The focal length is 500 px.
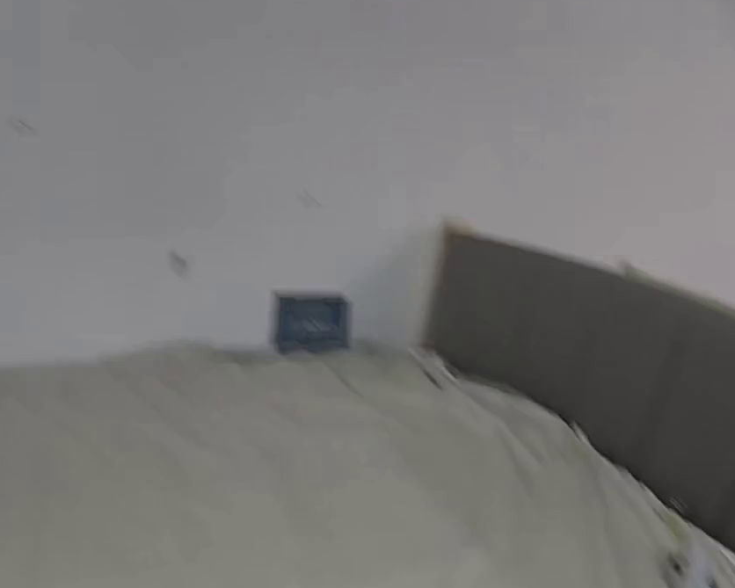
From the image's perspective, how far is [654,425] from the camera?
61.8 cm

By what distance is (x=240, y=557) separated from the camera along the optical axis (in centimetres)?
41.0

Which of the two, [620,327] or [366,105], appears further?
[366,105]

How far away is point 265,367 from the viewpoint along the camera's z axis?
946 millimetres

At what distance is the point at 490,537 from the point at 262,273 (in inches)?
30.64

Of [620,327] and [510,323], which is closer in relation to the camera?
[620,327]

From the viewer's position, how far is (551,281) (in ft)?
2.77

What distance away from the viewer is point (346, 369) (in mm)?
985

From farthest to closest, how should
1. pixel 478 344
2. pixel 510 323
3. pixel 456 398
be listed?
pixel 478 344, pixel 510 323, pixel 456 398

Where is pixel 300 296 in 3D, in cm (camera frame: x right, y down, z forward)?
(-15.4, 0.4, 114.7)

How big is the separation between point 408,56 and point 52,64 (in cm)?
77.0

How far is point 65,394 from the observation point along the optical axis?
70.5 cm

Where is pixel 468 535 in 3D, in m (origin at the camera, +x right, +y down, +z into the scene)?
(0.113, 0.258, 0.488)

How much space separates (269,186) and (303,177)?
3.15 inches

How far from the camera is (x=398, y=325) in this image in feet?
4.20

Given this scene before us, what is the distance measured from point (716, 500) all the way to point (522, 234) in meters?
0.99

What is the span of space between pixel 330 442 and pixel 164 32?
0.86 meters

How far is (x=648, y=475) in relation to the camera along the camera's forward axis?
24.04 inches

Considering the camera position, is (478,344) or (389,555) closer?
(389,555)

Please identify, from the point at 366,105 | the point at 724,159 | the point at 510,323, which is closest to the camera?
the point at 510,323

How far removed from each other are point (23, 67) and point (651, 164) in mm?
1838

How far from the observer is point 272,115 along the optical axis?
1035mm

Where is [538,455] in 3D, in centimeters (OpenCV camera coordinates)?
(25.5, 22.8, 67.9)
